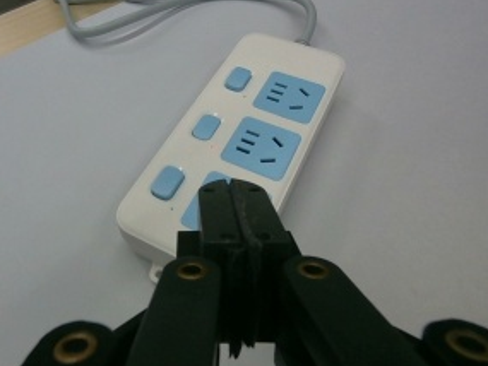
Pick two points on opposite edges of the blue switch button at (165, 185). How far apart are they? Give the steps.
Physical span ~ 1.9 cm
Opposite edges: (157, 198), (177, 168)
Span in the image = sqrt((177 - 157)**2 + (198 - 168)**2) = 36 px
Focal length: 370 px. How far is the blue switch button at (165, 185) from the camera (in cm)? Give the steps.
Distance = focal length * physical span / span in the image = 370 * 1.9 / 36 = 19.5 cm
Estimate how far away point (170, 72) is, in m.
0.280
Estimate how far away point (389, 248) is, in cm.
19.6
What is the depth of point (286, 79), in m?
0.227
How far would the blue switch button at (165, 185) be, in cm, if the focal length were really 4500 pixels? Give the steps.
Distance = focal length * physical span / span in the image = 4500 * 1.9 / 36 = 237.5 cm
